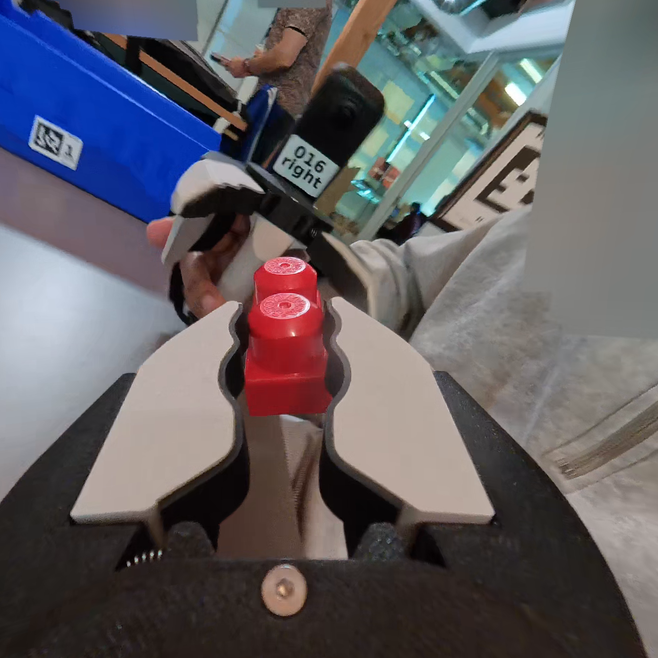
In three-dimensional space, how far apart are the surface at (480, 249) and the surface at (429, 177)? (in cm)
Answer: 431.7 centimeters.
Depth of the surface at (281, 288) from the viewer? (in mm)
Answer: 149 millimeters.
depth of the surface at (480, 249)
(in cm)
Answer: 35.7 centimeters.
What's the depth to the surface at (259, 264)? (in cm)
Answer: 24.5 centimeters.
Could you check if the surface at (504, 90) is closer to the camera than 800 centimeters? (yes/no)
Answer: Yes.
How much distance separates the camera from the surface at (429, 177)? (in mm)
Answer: 4272 millimeters.
